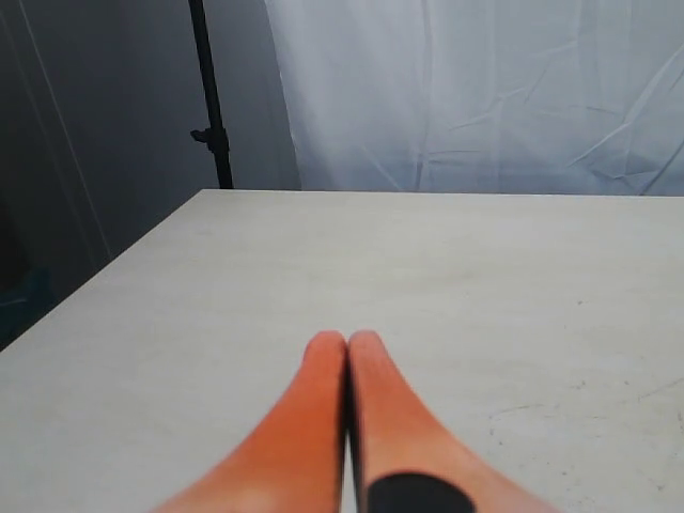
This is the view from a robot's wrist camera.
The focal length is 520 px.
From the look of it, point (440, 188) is seventy-seven centimetres from the camera.
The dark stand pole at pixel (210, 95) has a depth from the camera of seventy-nine centimetres.
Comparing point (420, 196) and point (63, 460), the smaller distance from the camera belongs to point (63, 460).
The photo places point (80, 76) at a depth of ninety-five centimetres.
